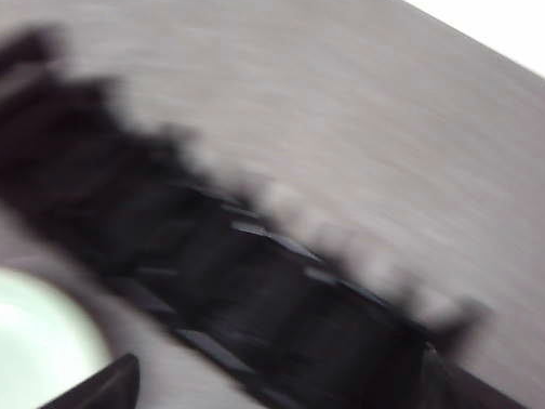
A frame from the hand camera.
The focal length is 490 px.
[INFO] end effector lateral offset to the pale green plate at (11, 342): left 18 cm
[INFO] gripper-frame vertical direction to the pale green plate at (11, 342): down
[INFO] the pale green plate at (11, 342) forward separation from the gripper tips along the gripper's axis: 18 cm
